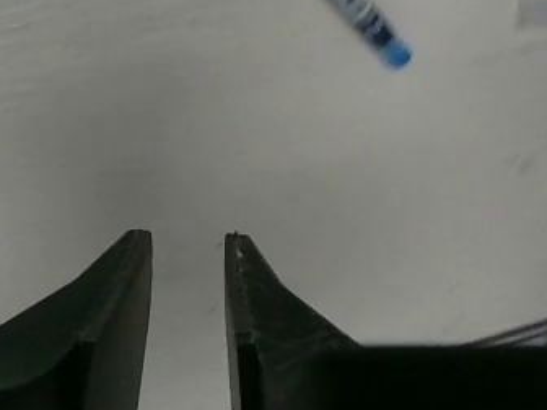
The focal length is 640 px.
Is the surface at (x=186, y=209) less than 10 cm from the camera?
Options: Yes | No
No
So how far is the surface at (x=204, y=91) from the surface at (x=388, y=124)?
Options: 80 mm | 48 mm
80 mm
